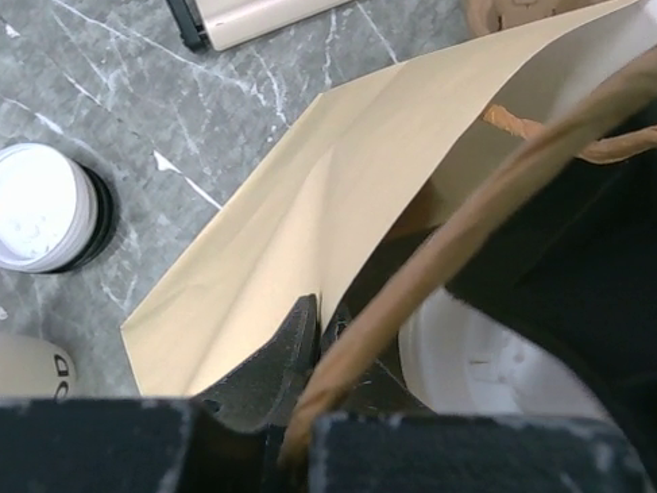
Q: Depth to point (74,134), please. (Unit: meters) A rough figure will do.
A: Close to 0.46 meters.
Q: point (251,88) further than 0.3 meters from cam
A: Yes.
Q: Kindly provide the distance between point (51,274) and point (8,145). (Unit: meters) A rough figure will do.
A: Roughly 0.12 meters.
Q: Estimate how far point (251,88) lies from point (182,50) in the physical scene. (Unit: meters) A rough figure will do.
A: 0.07 meters or so.
